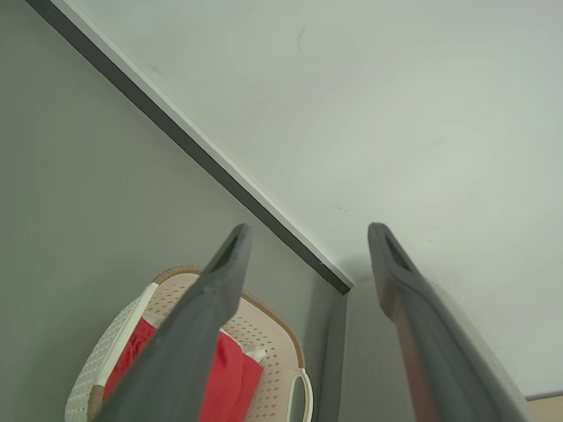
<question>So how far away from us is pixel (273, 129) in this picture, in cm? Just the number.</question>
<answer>60.6</answer>
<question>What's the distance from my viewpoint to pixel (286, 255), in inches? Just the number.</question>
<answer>29.6</answer>
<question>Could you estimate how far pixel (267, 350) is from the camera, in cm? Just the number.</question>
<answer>50.7</answer>
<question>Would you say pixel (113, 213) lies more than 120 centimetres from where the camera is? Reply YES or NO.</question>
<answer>NO</answer>
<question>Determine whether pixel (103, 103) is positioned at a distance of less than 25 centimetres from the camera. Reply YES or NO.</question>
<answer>NO</answer>
